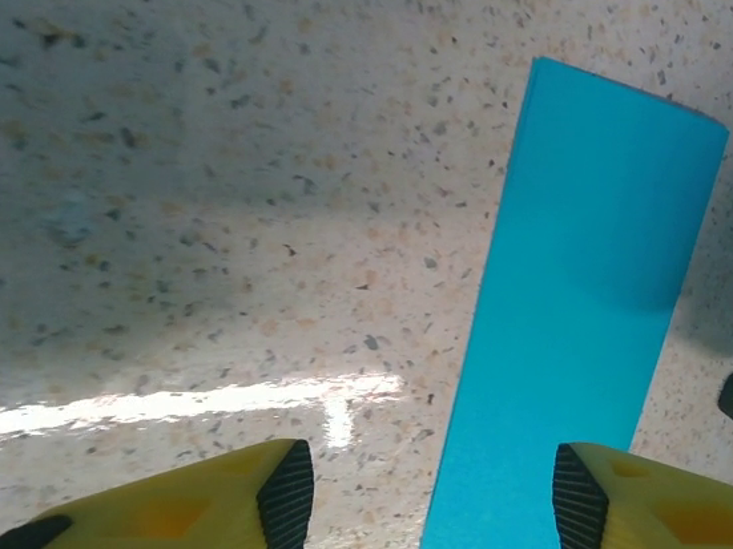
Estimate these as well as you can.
### Alignment to the thin cyan-blue paper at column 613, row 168, two components please: lateral and vertical.
right: 0.057 meters / up: 0.028 meters

### How far back from the lens is the thin cyan-blue paper?
about 0.165 meters

